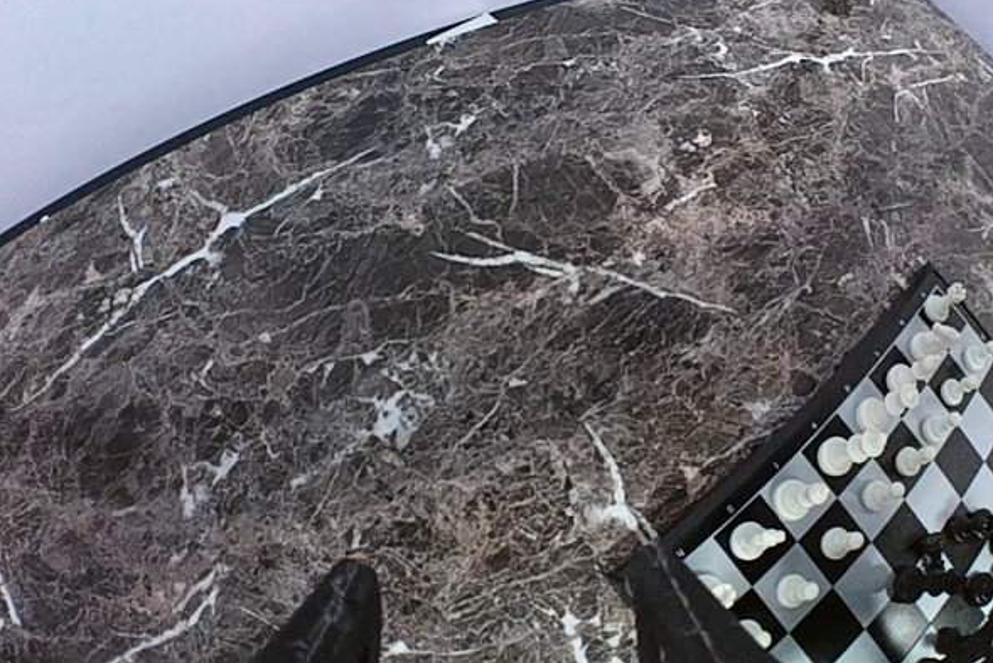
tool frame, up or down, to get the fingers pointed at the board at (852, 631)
Move the gripper down.
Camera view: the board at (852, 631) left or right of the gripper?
Right for the board at (852, 631).
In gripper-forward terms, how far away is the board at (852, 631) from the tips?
5.6 centimetres.
